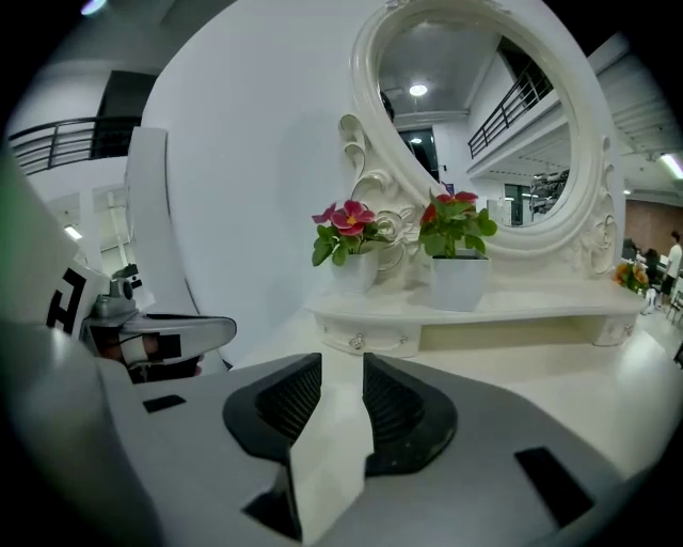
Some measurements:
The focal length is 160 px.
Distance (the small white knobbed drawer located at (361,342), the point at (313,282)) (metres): 0.233
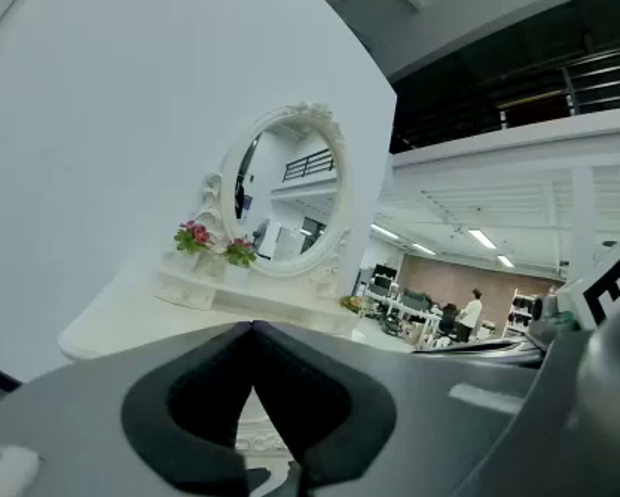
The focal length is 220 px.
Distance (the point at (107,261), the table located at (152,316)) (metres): 0.302
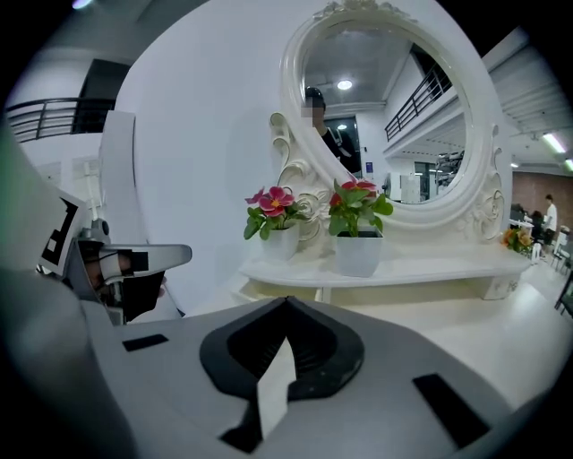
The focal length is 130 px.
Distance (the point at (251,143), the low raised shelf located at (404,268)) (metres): 0.446
